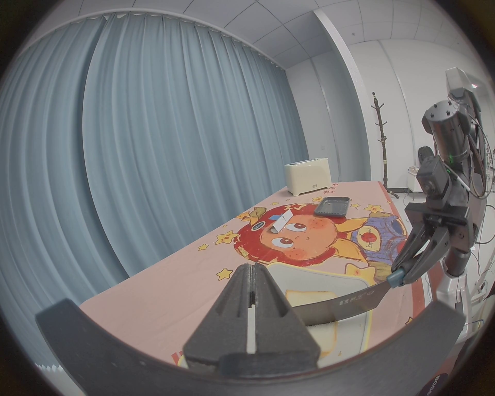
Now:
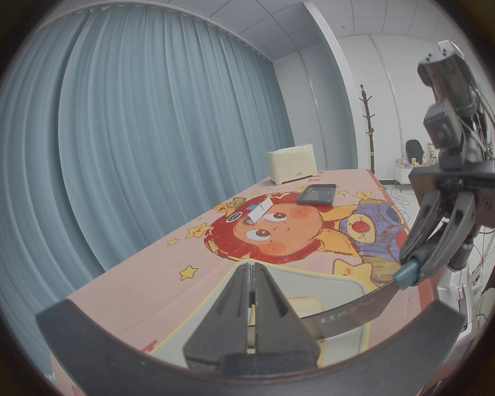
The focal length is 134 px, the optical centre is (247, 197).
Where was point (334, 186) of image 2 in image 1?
[347, 199]
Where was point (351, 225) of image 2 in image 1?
[361, 235]
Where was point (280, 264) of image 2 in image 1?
[303, 267]
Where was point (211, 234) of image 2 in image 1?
[239, 241]
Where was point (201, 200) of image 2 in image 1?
[220, 207]
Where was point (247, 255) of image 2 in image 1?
[275, 259]
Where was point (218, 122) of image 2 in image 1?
[236, 132]
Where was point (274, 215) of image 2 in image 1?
[295, 225]
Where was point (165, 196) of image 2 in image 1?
[186, 202]
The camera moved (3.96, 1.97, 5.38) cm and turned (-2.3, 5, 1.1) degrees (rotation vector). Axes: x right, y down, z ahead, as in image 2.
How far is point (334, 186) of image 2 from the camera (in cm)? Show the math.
Same point in image 1: (347, 199)
Lens distortion: too large to triangulate
Estimated depth ≈ 41.3 cm
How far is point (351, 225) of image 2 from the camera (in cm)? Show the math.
Same point in image 1: (361, 235)
Lens distortion: too large to triangulate
Estimated depth ≈ 22.6 cm
